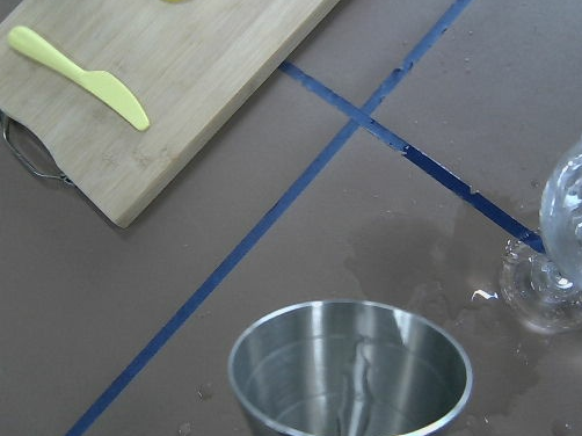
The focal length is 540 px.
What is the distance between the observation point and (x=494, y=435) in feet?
1.110

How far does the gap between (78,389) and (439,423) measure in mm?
315

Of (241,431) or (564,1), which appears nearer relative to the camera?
(241,431)

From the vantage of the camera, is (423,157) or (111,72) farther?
(111,72)

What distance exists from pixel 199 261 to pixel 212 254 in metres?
0.011

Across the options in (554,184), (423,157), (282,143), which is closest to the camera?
(554,184)

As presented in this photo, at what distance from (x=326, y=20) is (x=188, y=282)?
0.803ft

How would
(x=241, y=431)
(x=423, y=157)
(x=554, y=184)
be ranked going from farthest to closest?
1. (x=423, y=157)
2. (x=241, y=431)
3. (x=554, y=184)

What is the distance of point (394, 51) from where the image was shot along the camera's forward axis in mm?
435

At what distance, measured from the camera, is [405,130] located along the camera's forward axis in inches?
16.29

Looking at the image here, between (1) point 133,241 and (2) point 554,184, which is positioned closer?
(2) point 554,184

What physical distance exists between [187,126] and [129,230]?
0.095 metres

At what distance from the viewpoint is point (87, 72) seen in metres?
0.465

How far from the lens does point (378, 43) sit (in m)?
0.441

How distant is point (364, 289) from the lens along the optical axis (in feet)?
1.259

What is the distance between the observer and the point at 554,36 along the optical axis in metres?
0.412

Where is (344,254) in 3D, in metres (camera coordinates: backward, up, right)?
(-0.394, -0.027, 0.040)

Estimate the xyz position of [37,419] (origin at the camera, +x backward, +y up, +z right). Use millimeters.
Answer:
(-403, -152, -191)

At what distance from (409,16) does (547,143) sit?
0.150m

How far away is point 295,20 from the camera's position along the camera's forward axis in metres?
0.445

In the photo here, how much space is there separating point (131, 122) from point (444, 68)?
0.829 ft

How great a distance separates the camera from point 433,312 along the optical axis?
1.211 feet

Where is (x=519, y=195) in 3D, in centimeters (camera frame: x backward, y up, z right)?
(-38.1, 1.6, 16.2)
